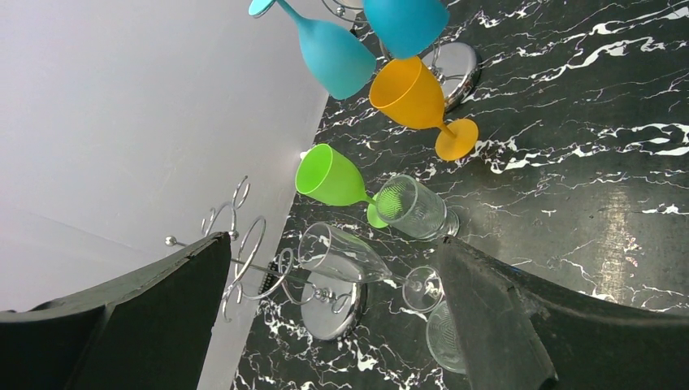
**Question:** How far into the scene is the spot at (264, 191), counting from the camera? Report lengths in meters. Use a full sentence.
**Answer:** The camera is separated from the spot at (264, 191) by 0.82 meters.

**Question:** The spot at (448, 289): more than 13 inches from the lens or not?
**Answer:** Nope.

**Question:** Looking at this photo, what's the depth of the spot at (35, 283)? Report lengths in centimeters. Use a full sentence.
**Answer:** The estimated depth of the spot at (35, 283) from the camera is 56 centimeters.

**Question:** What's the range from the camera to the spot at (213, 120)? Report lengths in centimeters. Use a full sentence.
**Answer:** The range from the camera to the spot at (213, 120) is 75 centimeters.

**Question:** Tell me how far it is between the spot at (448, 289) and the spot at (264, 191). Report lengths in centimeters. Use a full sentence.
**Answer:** The estimated distance from the spot at (264, 191) to the spot at (448, 289) is 72 centimeters.

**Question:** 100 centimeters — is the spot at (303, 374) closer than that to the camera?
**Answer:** Yep.

